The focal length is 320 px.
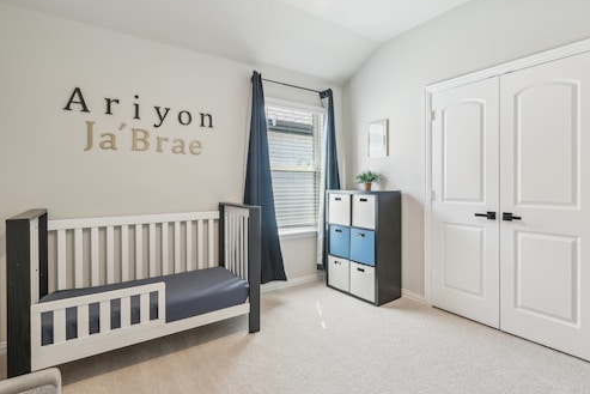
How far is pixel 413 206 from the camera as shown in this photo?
3061mm

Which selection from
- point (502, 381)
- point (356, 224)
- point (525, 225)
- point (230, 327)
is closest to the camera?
point (502, 381)

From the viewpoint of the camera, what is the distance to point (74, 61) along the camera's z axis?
2.51m

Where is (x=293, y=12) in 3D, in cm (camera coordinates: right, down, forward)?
(0, -169, 282)

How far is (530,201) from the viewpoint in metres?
2.17

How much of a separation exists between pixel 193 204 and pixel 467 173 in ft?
8.11

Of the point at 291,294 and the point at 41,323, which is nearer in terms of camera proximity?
the point at 41,323

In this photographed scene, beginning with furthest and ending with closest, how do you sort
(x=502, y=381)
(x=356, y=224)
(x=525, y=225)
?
1. (x=356, y=224)
2. (x=525, y=225)
3. (x=502, y=381)

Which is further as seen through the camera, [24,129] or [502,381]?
[24,129]

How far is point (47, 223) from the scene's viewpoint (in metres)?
2.43

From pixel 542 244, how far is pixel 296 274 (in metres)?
2.39

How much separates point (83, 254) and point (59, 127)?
3.17 ft

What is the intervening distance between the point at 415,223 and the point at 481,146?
957 mm

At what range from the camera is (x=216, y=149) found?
124 inches

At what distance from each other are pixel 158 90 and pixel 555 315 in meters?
3.55

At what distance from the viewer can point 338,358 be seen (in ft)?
7.02

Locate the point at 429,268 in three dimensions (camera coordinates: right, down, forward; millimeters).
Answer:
(1289, 679, 2941)

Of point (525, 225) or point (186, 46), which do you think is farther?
point (186, 46)

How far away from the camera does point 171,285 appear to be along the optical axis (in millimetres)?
2489

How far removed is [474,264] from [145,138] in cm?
299

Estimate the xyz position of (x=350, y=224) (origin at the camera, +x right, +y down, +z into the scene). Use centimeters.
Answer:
(59, 28, 325)

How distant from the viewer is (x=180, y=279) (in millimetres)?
2625

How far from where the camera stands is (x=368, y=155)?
355cm
